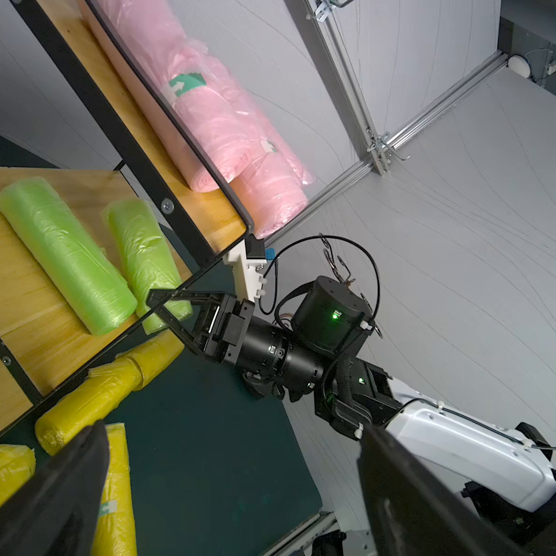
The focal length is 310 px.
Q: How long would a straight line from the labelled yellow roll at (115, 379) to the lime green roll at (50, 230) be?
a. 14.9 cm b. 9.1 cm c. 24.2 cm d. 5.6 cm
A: c.
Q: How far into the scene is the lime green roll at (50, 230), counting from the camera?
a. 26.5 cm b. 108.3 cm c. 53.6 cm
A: a.
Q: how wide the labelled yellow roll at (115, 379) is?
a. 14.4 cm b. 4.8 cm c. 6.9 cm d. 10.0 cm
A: b.
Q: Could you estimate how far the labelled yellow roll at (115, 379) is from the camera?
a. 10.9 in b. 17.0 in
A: b.
